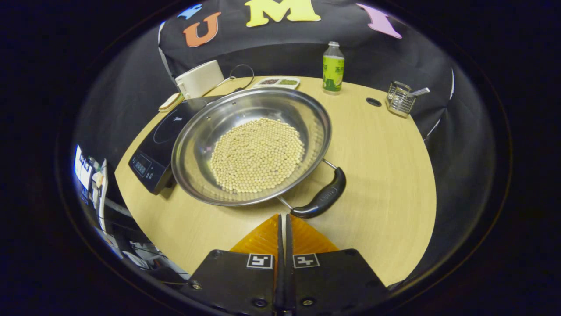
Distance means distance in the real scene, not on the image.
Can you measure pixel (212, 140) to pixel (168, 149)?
11.6 cm
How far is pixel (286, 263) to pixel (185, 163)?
23.5 cm
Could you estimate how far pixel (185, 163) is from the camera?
20.7 cm
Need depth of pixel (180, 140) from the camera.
21.8 cm
